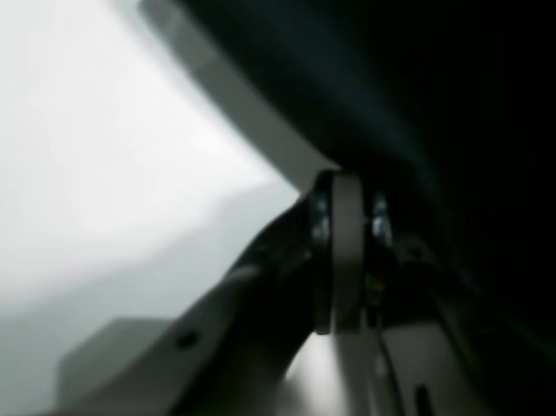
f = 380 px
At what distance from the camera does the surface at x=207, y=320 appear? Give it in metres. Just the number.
0.070

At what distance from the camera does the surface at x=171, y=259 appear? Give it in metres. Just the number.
0.122

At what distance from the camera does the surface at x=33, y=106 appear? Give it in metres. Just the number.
0.119

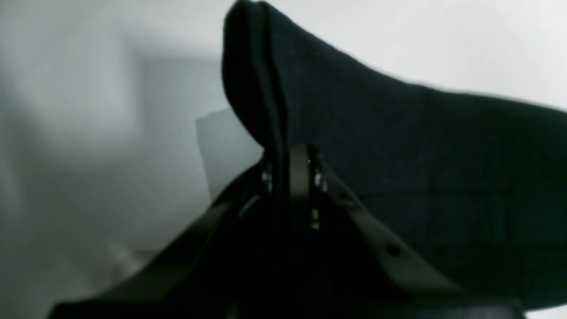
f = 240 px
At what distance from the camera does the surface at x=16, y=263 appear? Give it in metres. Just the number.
0.175

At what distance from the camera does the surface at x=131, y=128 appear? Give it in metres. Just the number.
0.190

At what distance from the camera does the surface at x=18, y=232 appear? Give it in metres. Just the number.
0.179

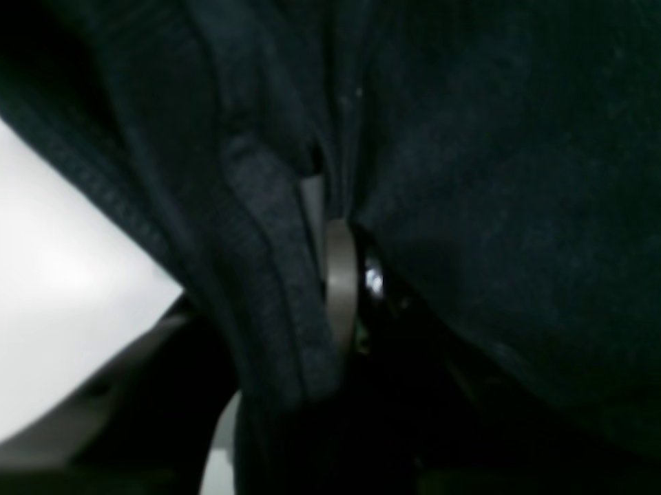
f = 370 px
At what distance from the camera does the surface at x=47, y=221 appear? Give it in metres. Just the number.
0.124

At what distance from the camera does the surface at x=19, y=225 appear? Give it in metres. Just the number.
0.124

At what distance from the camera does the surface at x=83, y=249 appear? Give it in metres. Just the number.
0.127

